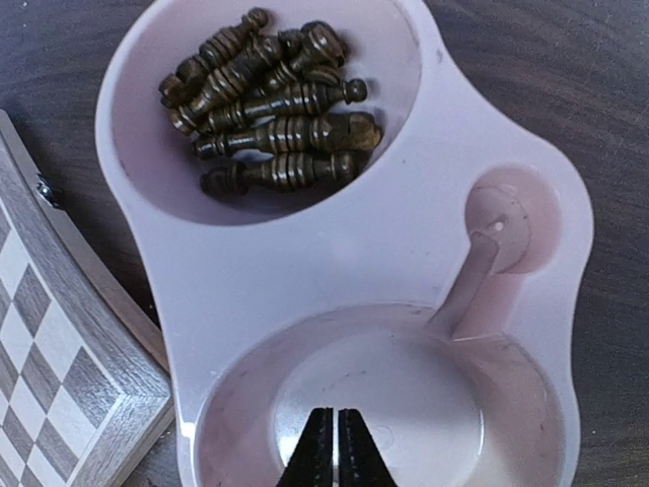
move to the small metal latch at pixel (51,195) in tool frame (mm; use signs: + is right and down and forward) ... [-169, -49, 93]
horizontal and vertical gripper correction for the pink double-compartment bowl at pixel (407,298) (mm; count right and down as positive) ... [20, -35]
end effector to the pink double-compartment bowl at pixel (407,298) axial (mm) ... 17
